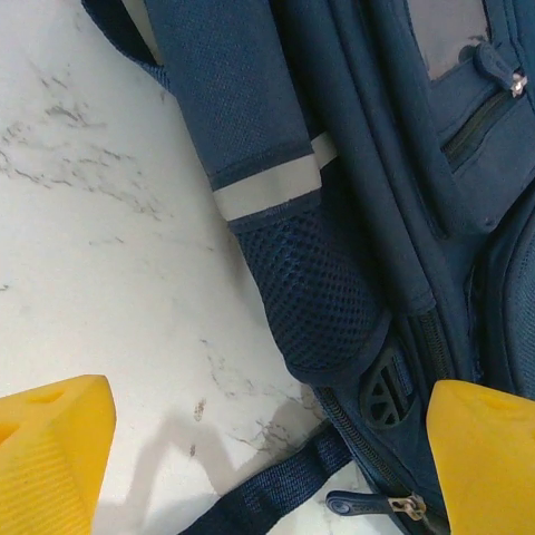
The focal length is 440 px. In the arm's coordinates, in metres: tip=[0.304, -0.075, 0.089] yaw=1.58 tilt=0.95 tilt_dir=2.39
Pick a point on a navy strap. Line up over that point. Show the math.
Navy strap: pixel (247, 512)
Where the gripper would land: (116, 367)
Gap right in the image ~ 0.058 m
Gap up in the image ~ -0.065 m
Image right, in the arm's axes = (cos(yaw), sin(yaw)) = (cos(1.58), sin(1.58)) = (-0.009, 1.000)
Image up, in the arm's axes = (-sin(yaw), cos(yaw)) = (-1.000, -0.009)
Move = gap right * image right + gap up * image up = 0.058 * (-0.009, 1.000) + (-0.065) * (-1.000, -0.009) = (0.064, 0.059) m
Goal = tip + move = (0.304, -0.075) + (0.064, 0.059) = (0.368, -0.016) m
Length of the move = sqrt(0.064**2 + 0.059**2) = 0.087 m
Already lined up (within 0.02 m)? 0.087 >= 0.02, so no
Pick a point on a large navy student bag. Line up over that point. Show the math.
Large navy student bag: pixel (416, 175)
Where the gripper would land: (116, 367)
Gap right in the image ~ 0.077 m
Gap up in the image ~ 0.069 m
Image right, in the arm's axes = (cos(yaw), sin(yaw)) = (cos(1.58), sin(1.58)) = (-0.009, 1.000)
Image up, in the arm's axes = (-sin(yaw), cos(yaw)) = (-1.000, -0.009)
Move = gap right * image right + gap up * image up = 0.077 * (-0.009, 1.000) + 0.069 * (-1.000, -0.009) = (-0.070, 0.076) m
Goal = tip + move = (0.304, -0.075) + (-0.070, 0.076) = (0.234, 0.001) m
Length of the move = sqrt((-0.070)**2 + 0.076**2) = 0.103 m
Already lined up (within 0.02 m)? 0.103 >= 0.02, so no
